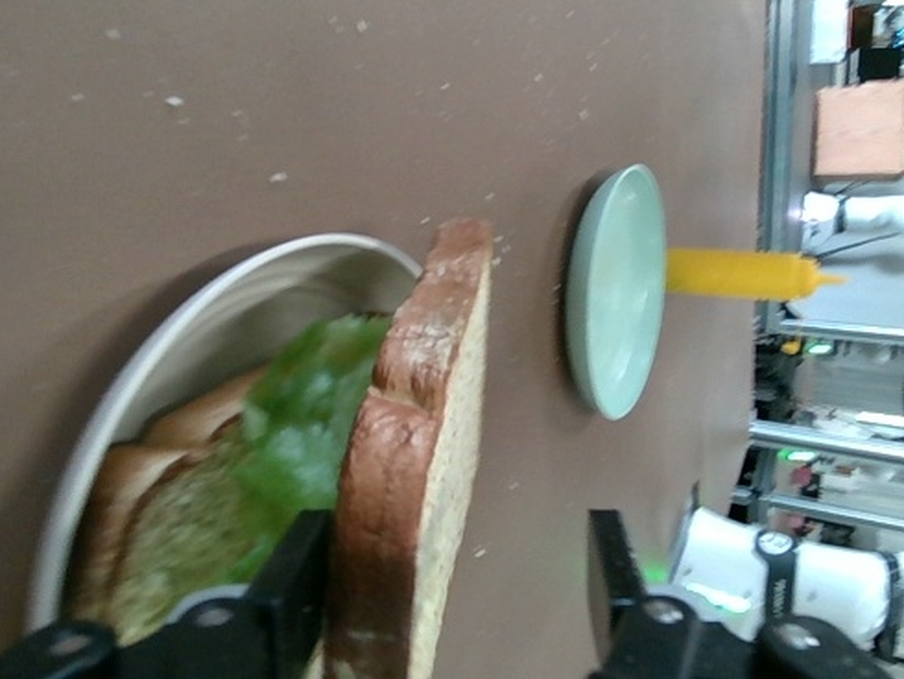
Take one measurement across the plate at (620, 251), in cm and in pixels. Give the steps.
Physical size ≈ 20.1 cm
Opposite edges: (616, 174), (616, 417)
Apparent size = 417 - 174 = 243 px
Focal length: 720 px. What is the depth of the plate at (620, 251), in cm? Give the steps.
Depth = focal length * physical size / apparent size = 720 * 20.1 / 243 = 59.6 cm
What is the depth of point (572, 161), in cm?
52.0
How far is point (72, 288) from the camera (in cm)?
19.3
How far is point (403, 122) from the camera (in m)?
0.327
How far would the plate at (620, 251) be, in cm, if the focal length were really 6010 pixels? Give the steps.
Depth = focal length * physical size / apparent size = 6010 * 20.1 / 243 = 497.1 cm
